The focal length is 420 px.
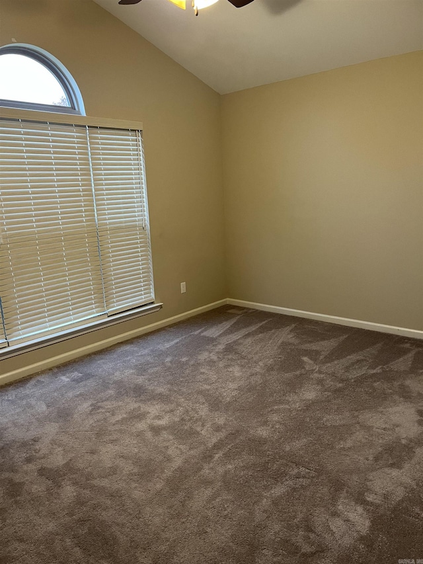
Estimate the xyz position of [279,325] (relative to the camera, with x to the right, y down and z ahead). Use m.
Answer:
(0.69, 0.44, 4.23)

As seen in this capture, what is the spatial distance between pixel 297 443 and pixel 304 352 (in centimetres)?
130

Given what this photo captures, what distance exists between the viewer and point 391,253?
3742mm

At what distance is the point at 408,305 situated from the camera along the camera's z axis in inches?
147

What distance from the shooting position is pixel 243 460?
215 cm

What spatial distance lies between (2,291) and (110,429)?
136 cm

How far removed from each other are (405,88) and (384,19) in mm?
616

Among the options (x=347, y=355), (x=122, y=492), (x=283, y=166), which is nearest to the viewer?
(x=122, y=492)

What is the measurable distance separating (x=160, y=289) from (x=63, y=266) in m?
1.12

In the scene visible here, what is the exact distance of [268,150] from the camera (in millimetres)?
4410

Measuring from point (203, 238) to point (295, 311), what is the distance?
1.30 metres

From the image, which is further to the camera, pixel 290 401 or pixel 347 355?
pixel 347 355

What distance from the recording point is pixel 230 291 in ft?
16.8

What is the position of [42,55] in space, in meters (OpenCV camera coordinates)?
(-1.32, -1.77, 3.28)

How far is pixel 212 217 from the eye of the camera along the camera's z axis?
480cm

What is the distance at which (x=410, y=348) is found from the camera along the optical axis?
11.5 feet

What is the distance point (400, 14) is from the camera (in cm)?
296

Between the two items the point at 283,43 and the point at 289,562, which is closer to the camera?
the point at 289,562

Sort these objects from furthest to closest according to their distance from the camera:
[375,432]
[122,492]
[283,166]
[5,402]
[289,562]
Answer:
[283,166]
[5,402]
[375,432]
[122,492]
[289,562]

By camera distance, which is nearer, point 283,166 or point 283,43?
point 283,43

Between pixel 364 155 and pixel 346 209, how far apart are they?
502mm

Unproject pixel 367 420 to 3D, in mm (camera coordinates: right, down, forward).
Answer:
(926, 819, 2477)

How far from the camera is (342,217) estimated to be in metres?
3.99
